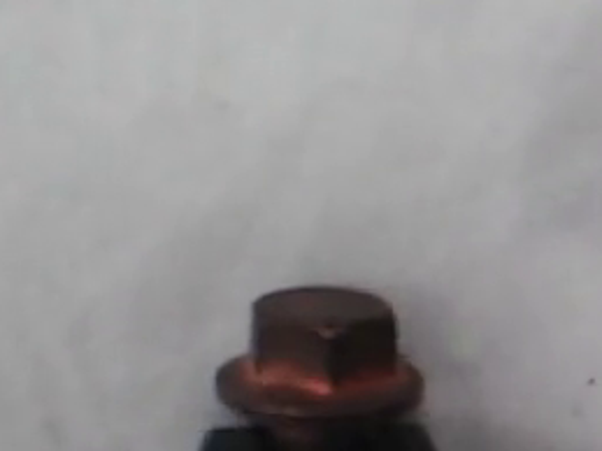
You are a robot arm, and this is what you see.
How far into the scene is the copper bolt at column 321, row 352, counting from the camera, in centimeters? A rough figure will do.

10

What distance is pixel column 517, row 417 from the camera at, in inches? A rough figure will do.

5

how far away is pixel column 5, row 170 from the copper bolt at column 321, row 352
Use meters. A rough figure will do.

0.04

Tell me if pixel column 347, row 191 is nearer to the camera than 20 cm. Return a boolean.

True

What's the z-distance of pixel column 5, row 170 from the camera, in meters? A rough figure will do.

0.12

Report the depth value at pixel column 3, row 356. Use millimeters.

124

